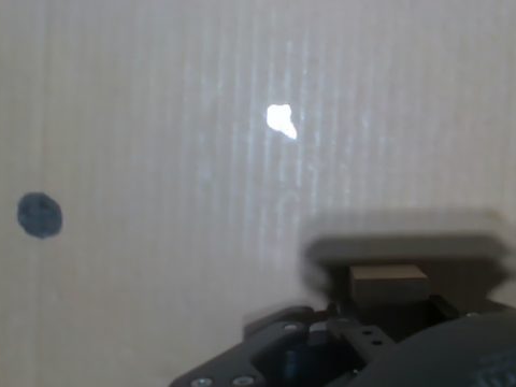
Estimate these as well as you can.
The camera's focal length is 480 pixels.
What size is the small tan wooden block along its longest edge? Reply in plain English.

The estimate for the length of the small tan wooden block is 30mm.

